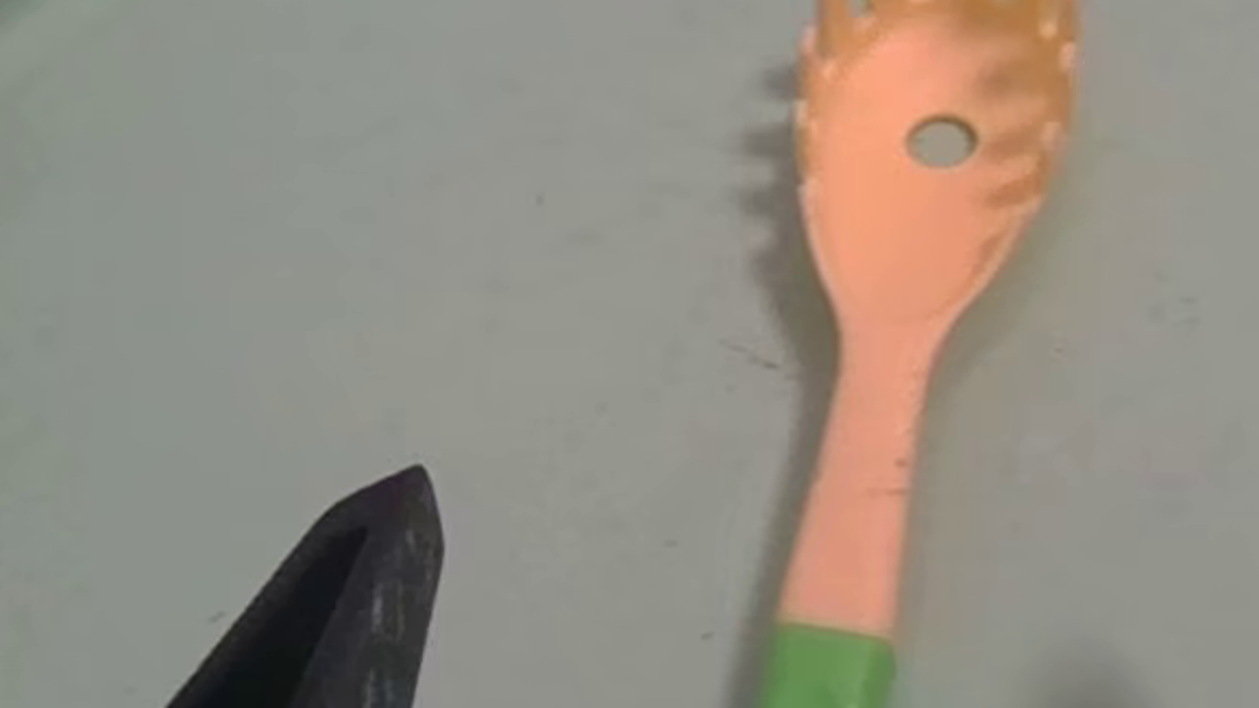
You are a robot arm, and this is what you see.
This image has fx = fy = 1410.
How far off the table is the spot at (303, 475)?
Around 0.0 centimeters.
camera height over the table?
Around 16.6 centimeters.
